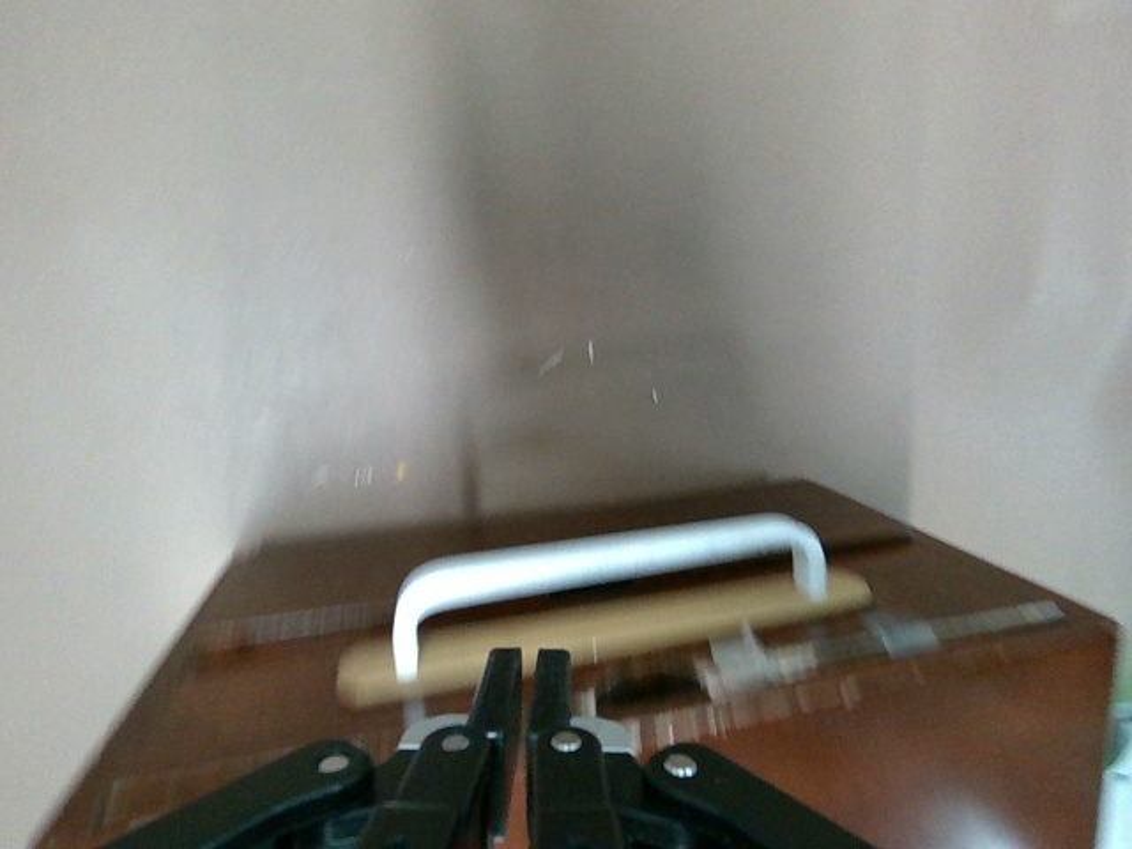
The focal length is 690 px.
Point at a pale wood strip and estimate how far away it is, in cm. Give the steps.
Location: (584, 641)
Opposite edges: (337, 679), (863, 579)
Span in the image = √((863 − 337)² + (679 − 579)²) = 535 px
Actual span ≈ 20.9 cm
Distance from the camera = focal length × actual span ÷ span in the image = 690 × 20.9 ÷ 535 = 27.0 cm
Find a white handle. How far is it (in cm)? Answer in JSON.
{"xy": [602, 558], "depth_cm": 25.0}
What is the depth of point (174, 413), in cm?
34.7
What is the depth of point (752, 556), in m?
0.287
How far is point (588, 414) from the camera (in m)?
0.396
